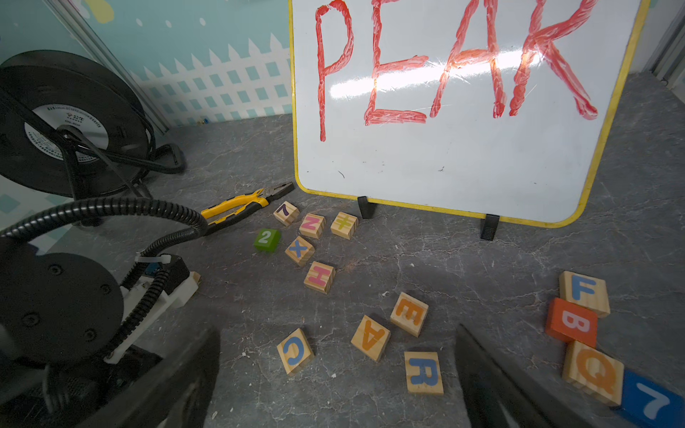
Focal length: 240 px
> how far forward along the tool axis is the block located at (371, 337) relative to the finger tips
Looking down the gripper's axis, the fingertips are behind the block located at (371, 337) by 10.1 cm.
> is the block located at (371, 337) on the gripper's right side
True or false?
True
